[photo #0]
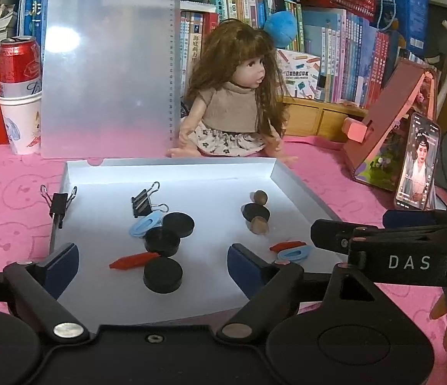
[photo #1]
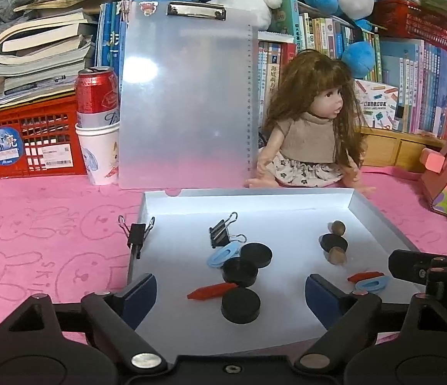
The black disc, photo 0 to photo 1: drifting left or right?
right
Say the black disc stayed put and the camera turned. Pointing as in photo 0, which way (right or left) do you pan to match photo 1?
left
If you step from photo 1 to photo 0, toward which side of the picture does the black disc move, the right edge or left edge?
left edge
